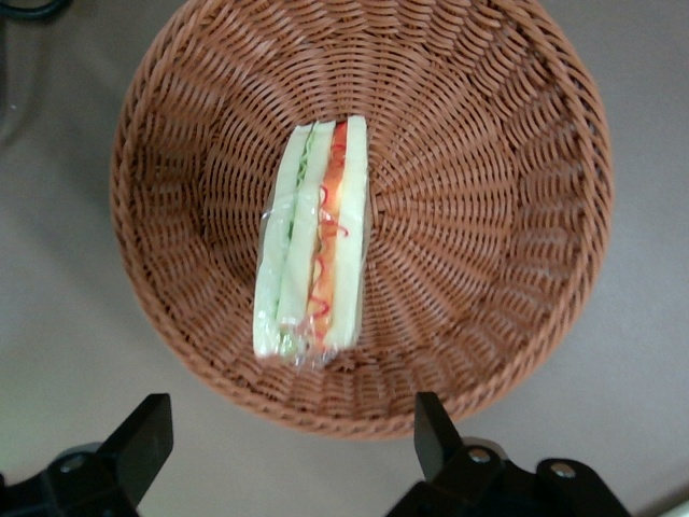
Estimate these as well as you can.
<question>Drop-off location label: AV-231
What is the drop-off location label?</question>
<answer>The drop-off location label is AV-231.</answer>
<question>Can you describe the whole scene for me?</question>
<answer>A wrapped sandwich with white bread, green and orange-red filling lies in a round, reddish-brown woven basket. The basket sits on a plain grey surface, and two black gripper fingers show along the bottom edge.</answer>
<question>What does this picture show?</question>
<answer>It shows an overhead view of a sandwich in clear wrapping inside a round wicker basket, with parts of a black gripper in front.</answer>
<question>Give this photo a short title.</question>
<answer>Wrapped sandwich in a woven basket</answer>
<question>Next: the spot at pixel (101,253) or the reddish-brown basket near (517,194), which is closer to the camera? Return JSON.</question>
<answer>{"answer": "reddish-brown basket near (517,194)"}</answer>
